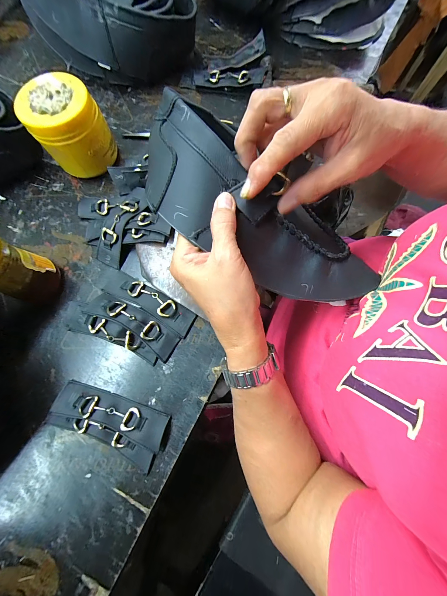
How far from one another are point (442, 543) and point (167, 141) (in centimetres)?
31.0

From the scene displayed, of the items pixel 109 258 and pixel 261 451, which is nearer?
pixel 261 451

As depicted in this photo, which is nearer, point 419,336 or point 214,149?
point 419,336

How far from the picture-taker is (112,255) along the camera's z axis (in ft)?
1.066

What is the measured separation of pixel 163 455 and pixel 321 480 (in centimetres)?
17.4

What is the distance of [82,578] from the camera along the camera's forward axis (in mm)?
246

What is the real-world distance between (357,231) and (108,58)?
73.6 centimetres

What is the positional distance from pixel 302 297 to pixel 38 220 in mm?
409

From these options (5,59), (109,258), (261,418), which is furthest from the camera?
(5,59)

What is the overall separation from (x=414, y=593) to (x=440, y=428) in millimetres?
83

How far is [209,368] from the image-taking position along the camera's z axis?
0.964 feet

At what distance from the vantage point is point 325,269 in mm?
221

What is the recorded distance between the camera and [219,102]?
406 mm

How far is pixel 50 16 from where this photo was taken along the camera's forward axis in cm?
35.5

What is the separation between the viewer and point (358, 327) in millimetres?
187

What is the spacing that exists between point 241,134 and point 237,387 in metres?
0.207

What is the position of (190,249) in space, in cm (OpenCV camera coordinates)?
(-2.8, -4.1, 19.4)

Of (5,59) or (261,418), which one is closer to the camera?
(261,418)

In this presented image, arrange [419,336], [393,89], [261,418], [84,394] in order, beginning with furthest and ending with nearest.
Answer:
1. [393,89]
2. [84,394]
3. [261,418]
4. [419,336]

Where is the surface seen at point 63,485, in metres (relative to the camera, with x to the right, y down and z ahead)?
(-0.188, 0.220, 0.265)

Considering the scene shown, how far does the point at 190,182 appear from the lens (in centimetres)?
19.5

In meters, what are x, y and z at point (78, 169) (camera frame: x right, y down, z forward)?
(-0.223, -0.198, 0.348)

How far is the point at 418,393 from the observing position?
0.436 feet
